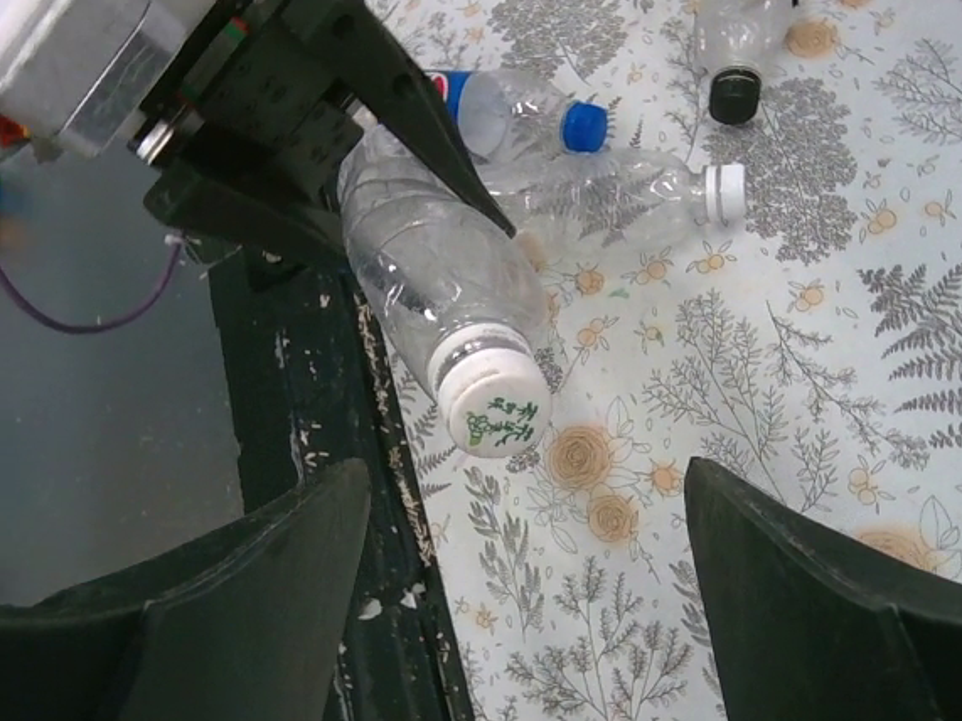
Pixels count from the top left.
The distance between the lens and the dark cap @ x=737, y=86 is 394 millimetres.
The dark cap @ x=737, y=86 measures 29 millimetres across.
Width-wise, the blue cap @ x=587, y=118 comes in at 30 millimetres.
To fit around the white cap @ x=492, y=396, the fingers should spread 28 millimetres.
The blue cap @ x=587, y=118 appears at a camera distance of 418 millimetres.
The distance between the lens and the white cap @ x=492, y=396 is 171 millimetres.
